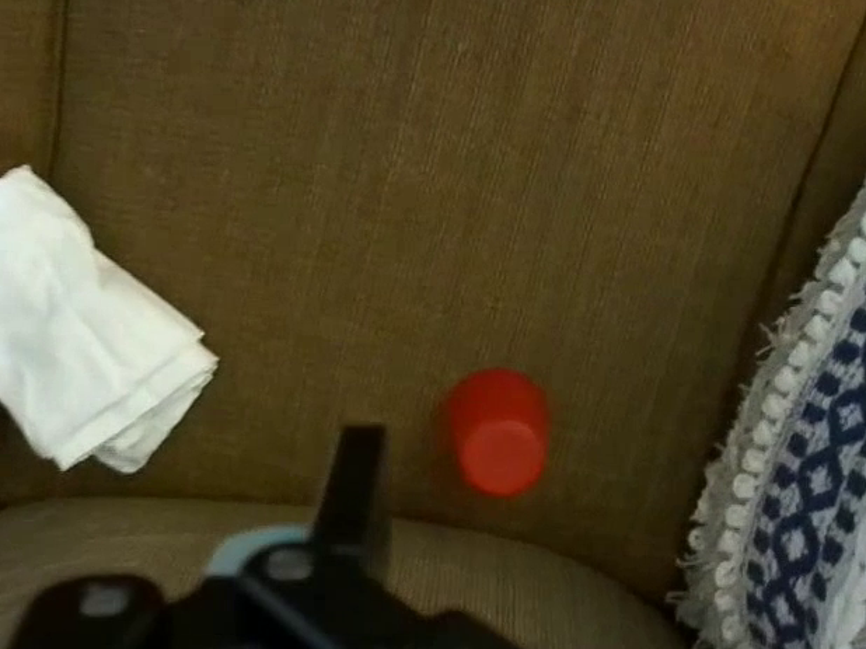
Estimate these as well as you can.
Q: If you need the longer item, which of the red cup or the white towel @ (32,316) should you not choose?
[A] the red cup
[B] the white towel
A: [A] the red cup
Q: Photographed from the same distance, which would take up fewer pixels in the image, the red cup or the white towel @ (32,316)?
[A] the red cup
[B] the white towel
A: [A] the red cup
